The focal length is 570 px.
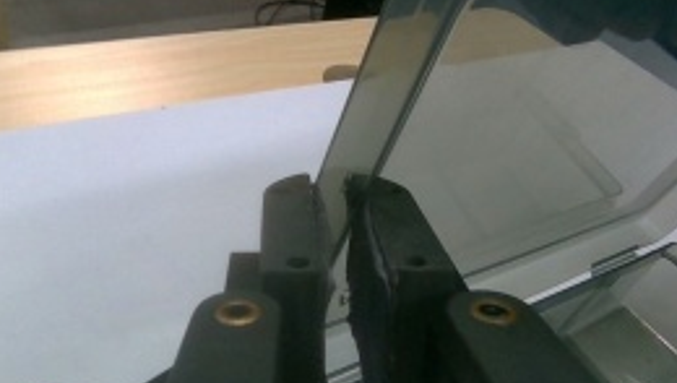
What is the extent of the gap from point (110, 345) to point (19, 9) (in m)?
1.497

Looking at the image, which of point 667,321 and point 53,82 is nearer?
point 667,321

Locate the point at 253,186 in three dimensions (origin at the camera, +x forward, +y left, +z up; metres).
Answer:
(0.267, 0.041, 0.002)

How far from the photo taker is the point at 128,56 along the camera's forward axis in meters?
0.355

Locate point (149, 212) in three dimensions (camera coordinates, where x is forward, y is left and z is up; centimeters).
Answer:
(23.7, 8.2, -0.9)

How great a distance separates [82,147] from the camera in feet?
0.829

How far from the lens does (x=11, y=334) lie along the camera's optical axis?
0.595ft

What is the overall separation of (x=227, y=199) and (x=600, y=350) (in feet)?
0.569

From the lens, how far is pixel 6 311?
0.187 meters

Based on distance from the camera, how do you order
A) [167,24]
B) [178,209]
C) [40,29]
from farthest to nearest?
[167,24] > [40,29] > [178,209]

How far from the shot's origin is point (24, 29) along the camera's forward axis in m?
1.396

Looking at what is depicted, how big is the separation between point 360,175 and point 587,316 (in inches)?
7.66

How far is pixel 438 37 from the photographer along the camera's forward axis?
0.268 ft

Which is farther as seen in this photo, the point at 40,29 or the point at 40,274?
the point at 40,29

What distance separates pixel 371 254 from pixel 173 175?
19.0cm

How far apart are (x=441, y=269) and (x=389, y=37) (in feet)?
0.118

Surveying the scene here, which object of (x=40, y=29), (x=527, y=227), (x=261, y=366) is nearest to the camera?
(x=261, y=366)

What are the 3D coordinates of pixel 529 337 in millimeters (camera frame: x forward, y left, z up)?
(69, -22, -17)

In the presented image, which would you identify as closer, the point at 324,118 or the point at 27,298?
the point at 27,298

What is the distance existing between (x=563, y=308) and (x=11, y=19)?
5.060 feet

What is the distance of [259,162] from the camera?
28.0 centimetres

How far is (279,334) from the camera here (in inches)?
2.63

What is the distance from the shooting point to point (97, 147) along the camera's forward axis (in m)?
0.256
